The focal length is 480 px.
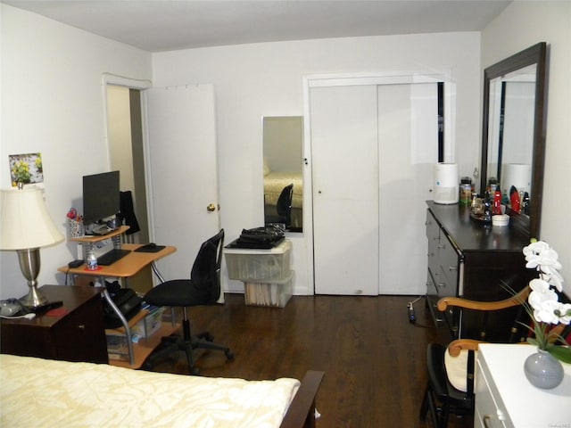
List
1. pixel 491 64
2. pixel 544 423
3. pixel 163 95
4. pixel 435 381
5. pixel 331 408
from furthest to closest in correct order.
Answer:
pixel 163 95 > pixel 491 64 > pixel 331 408 > pixel 435 381 > pixel 544 423

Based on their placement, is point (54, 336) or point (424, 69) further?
point (424, 69)

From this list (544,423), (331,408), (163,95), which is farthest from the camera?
(163,95)

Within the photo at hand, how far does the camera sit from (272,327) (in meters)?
4.02

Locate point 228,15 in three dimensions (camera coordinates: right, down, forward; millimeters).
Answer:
(-394, -1382, 3377)

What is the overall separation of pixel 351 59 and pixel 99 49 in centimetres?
216

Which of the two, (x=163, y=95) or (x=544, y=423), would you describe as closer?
(x=544, y=423)

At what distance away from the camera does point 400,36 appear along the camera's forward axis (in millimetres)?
4312

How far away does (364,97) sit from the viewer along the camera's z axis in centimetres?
445

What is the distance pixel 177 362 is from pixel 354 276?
1951mm

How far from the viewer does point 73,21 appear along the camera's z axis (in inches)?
134

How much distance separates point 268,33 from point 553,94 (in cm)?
233

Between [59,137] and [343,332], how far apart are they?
2583mm

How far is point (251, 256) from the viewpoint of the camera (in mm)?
4469

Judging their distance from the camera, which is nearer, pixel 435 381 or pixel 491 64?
pixel 435 381

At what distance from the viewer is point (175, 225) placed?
4.73m

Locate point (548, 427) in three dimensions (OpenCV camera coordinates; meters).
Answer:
(0.80, 0.65, 1.48)

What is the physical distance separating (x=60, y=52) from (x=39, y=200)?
1.36m

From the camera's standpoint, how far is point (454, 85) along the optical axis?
4.31 meters

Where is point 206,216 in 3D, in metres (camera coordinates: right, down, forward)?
(-0.75, 0.02, 4.62)

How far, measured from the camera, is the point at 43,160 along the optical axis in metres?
3.27

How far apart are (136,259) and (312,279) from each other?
1.86 meters

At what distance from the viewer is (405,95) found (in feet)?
14.5
